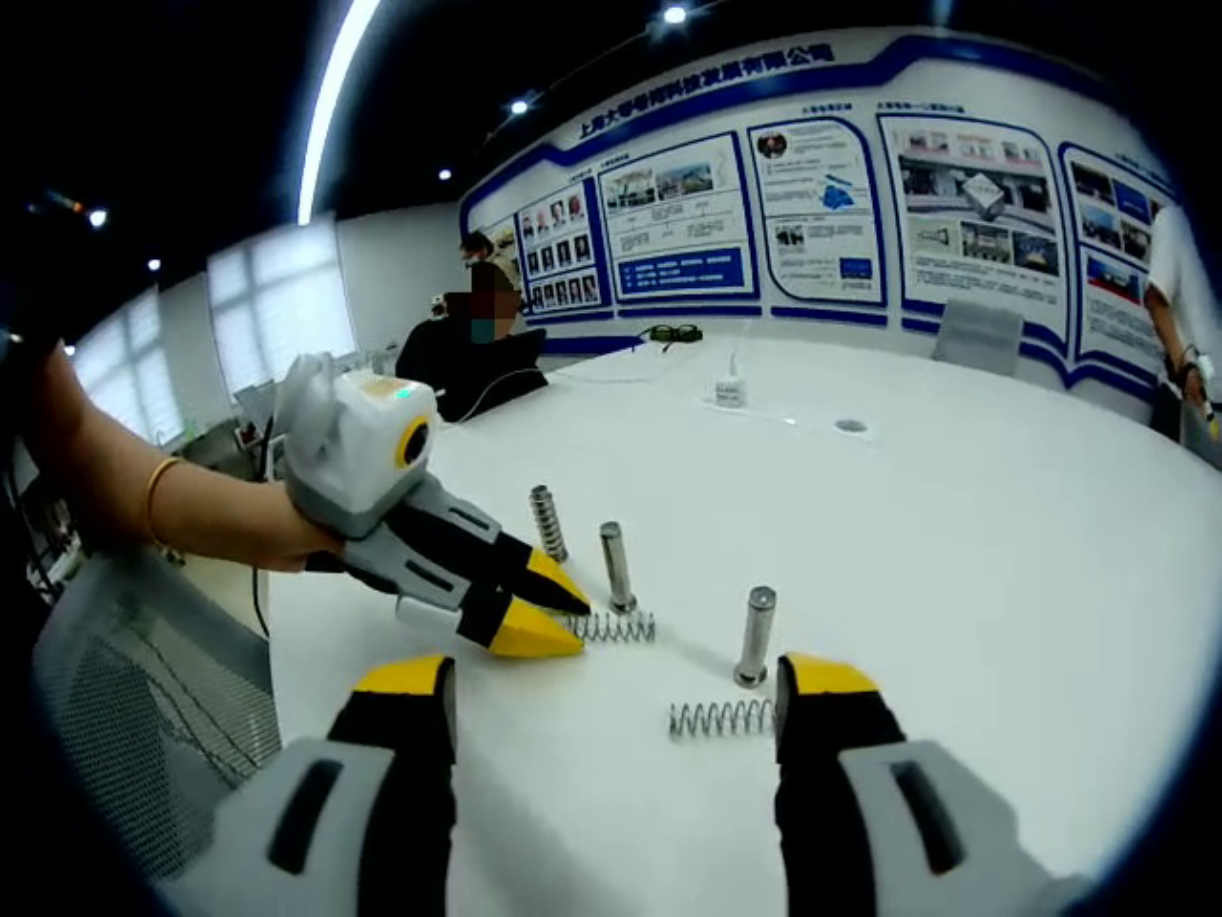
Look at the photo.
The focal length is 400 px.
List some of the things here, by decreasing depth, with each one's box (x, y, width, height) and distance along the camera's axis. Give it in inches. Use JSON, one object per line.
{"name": "black glasses", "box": [642, 325, 61, 27], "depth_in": 42.9}
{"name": "metal spring", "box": [529, 485, 40, 79], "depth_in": 10.4}
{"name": "silver metal pin", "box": [600, 522, 38, 93], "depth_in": 9.0}
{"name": "metal spring", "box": [565, 613, 92, 29], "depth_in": 8.7}
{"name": "silver metal pin", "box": [733, 585, 42, 103], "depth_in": 6.6}
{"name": "metal spring", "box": [668, 699, 107, 38], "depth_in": 6.1}

